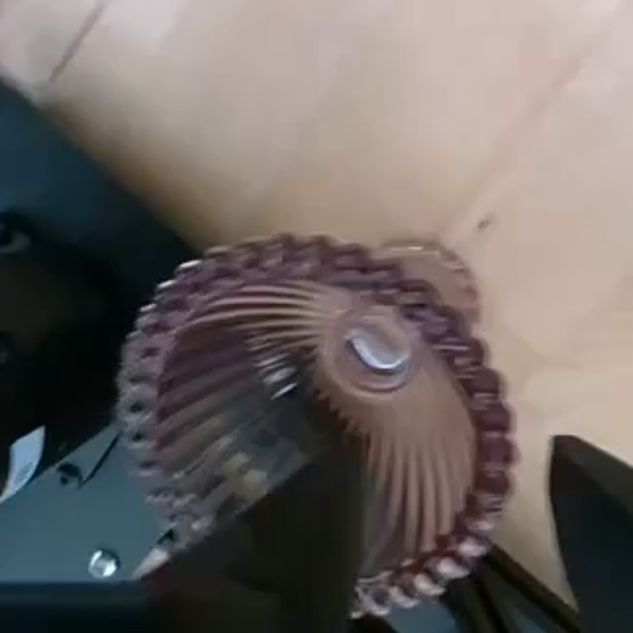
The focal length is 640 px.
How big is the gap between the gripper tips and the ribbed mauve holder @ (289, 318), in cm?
Approximately 4.0 cm.

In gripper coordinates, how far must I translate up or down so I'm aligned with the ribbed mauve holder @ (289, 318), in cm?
Up: 2.1 cm.

